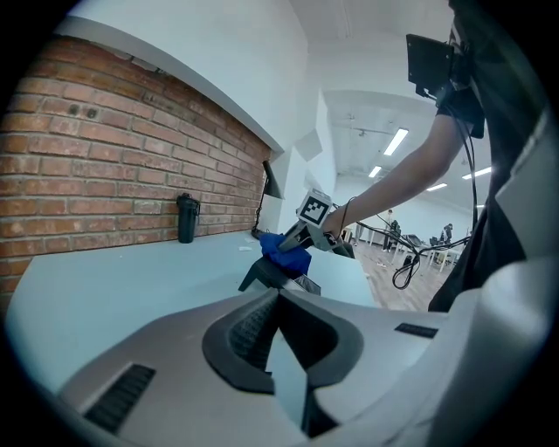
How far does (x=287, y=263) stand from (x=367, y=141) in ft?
13.716

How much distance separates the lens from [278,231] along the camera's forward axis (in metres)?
1.035

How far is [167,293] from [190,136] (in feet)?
2.016

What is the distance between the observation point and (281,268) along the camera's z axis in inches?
13.53

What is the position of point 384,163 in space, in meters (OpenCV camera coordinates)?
(3.658, -2.040, 3.642)

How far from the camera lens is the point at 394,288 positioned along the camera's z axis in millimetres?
1861

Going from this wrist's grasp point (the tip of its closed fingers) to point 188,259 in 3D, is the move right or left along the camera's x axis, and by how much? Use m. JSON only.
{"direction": "left", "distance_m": 0.327}

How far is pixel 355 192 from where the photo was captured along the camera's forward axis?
14.897ft

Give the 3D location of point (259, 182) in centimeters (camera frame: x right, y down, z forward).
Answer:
(-15.4, -31.9, 101.0)

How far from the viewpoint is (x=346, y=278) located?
0.501 m

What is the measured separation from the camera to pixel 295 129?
0.953 metres

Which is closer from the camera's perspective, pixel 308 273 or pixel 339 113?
pixel 308 273

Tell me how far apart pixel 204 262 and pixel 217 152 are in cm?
55.5

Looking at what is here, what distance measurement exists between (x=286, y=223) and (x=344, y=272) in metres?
0.666

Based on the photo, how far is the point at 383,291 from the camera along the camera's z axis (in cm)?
177.9

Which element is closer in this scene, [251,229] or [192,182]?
[192,182]

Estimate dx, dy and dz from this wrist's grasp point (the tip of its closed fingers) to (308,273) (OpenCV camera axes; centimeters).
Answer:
(10.9, 15.2, 38.9)

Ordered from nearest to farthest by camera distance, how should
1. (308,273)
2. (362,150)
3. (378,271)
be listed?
(308,273)
(378,271)
(362,150)

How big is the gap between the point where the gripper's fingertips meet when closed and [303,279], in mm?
265

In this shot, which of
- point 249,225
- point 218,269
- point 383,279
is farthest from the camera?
point 383,279

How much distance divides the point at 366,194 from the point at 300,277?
0.286 meters

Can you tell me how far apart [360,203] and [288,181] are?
0.790 m

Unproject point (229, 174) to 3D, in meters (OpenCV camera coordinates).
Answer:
(-0.295, -0.285, 0.726)

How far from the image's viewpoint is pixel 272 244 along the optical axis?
0.357 meters

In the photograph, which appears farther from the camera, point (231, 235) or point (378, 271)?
point (378, 271)

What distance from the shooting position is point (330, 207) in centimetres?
28.9

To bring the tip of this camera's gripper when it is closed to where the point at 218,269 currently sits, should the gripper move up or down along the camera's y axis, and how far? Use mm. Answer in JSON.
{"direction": "down", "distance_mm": 102}
